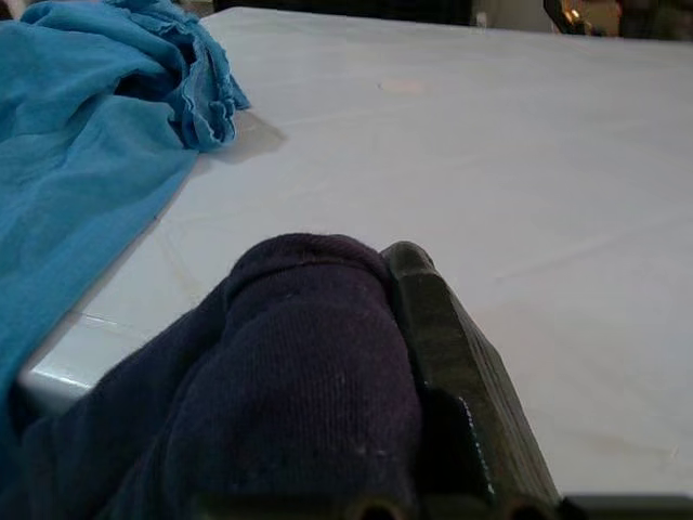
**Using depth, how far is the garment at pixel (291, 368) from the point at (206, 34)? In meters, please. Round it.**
roughly 0.33 meters

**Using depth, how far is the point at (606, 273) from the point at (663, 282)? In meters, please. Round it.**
roughly 0.03 meters

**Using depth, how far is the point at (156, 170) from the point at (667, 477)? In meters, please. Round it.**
roughly 0.28 meters

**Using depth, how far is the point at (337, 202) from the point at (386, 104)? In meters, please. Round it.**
roughly 0.19 meters

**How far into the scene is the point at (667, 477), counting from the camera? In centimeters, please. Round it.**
roughly 14 centimeters

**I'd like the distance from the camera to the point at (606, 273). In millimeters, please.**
roughly 218 millimeters

